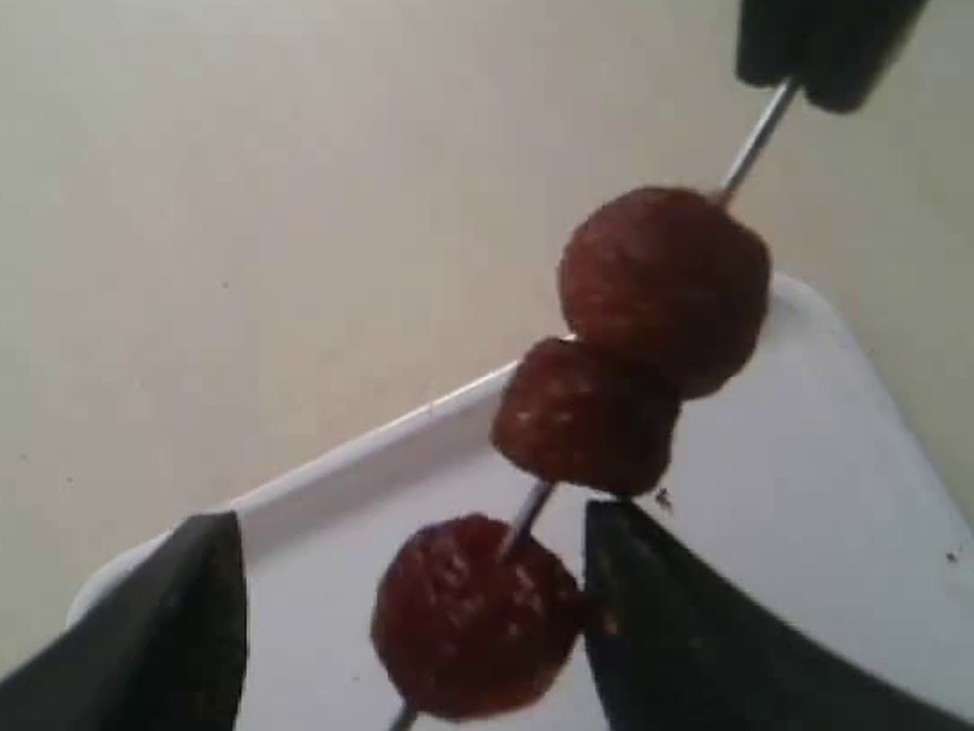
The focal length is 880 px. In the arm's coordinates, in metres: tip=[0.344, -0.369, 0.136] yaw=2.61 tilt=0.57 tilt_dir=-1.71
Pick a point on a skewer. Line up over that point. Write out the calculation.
Skewer: pixel (399, 730)
Going straight down, the gripper lands at: (411, 571)
Error right in the picture ≈ -0.038 m
Error up in the picture ≈ -0.060 m
Picture right, in the arm's axes = (cos(yaw), sin(yaw)) = (cos(2.61), sin(2.61)) = (-0.862, 0.507)
Picture up, in the arm's axes = (-sin(yaw), cos(yaw)) = (-0.507, -0.862)
Move = error right × picture right + error up × picture up = -0.038 × (-0.862, 0.507) + (-0.060) × (-0.507, -0.862) = (0.063, 0.032) m
Target = tip + move = (0.344, -0.369) + (0.063, 0.032) = (0.407, -0.337) m
Distance to move = √(0.063² + 0.032²) = 0.071 m
Lined up to begin with (within 0.02 m)? 0.071 ≥ 0.02, so no
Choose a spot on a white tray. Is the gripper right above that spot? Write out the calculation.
White tray: pixel (805, 488)
Going straight down, the gripper lands at: (411, 571)
Error right in the picture ≈ 0.079 m
Error up in the picture ≈ 0.010 m
Picture right, in the arm's axes = (cos(yaw), sin(yaw)) = (cos(2.61), sin(2.61)) = (-0.862, 0.507)
Picture up, in the arm's axes = (-sin(yaw), cos(yaw)) = (-0.507, -0.862)
Move = error right × picture right + error up × picture up = 0.079 × (-0.862, 0.507) + 0.010 × (-0.507, -0.862) = (-0.073, 0.031) m
Target = tip + move = (0.344, -0.369) + (-0.073, 0.031) = (0.271, -0.338) m
Distance to move = √((-0.073)² + 0.031²) = 0.079 m
Lined up (within 0.02 m)? 0.079 ≥ 0.02, so no
